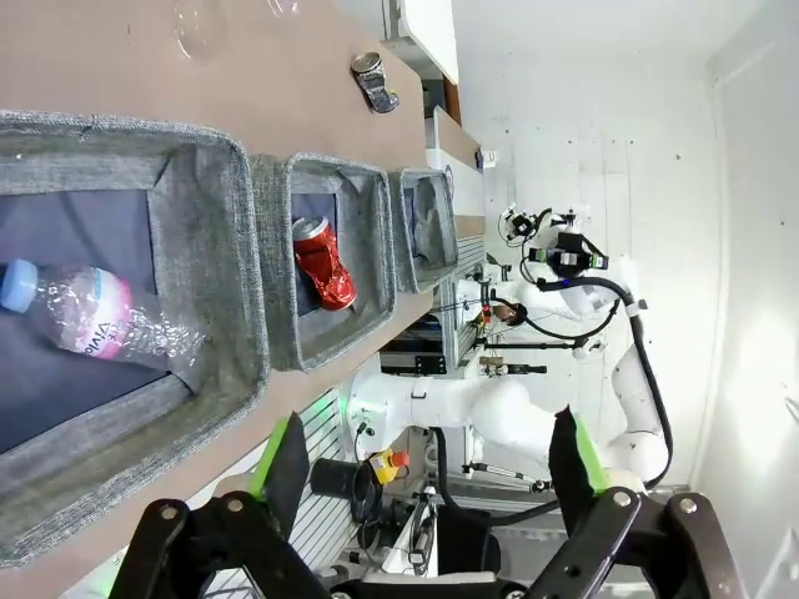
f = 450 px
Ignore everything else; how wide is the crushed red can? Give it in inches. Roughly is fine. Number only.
2
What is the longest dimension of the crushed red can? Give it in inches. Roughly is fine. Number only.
5
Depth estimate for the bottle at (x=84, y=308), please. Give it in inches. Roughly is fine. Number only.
9
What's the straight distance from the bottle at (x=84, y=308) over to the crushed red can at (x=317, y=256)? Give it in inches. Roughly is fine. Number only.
13
